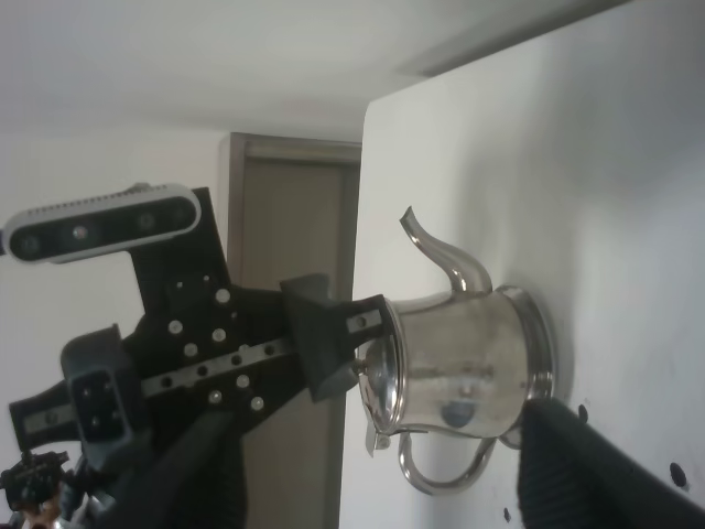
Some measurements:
Roughly how much farther back than the spot at pixel [415, 339] is the spot at pixel [360, 260]? Report lengths in cm. A rough figure will do. 47
Roughly how much farther back than the spot at pixel [427, 106] is the spot at pixel [232, 116]? Report lengths in cm. A rough figure will do. 20
Roughly how much farther back than the spot at pixel [668, 164] is the spot at pixel [11, 122]? Report lengths in cm. A rough figure will do. 56
What is the distance between the camera and the spot at pixel [620, 387]? Report lengths in cm. A rough figure will do. 34
How distant is the spot at pixel [11, 122] from the spot at pixel [620, 387]? Report lengths in cm. A rough figure will do. 83
